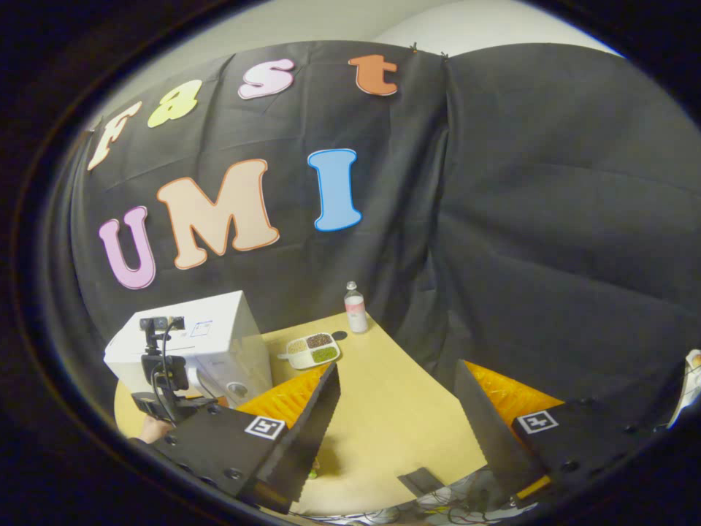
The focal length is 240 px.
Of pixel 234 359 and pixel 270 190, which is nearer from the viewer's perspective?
pixel 234 359

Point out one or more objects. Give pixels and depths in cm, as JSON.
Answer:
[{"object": "black booth wall", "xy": [569, 256], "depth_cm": 41.7}, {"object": "pale yellow wooden bench", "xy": [393, 409], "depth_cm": 40.9}]

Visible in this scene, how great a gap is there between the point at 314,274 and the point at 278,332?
0.28m

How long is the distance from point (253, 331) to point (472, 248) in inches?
30.24

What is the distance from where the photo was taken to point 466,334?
2.900 ft

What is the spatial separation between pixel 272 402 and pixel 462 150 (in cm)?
92.9

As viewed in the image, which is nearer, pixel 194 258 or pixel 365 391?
pixel 365 391

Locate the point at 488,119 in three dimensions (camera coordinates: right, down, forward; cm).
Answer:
(44.1, -58.1, 55.2)

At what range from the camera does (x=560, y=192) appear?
16.10 inches

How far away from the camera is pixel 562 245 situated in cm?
43.2

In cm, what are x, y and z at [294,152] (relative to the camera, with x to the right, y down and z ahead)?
(-18.5, -37.7, 62.2)

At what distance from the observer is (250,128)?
0.54 meters

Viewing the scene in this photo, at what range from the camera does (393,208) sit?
2.569ft

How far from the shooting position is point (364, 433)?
1.162 feet

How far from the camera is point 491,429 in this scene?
0.06m

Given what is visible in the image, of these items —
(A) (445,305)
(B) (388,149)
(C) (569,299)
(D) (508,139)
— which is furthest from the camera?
(A) (445,305)

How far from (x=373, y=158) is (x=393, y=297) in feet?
2.01

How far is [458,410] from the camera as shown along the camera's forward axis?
1.178 ft
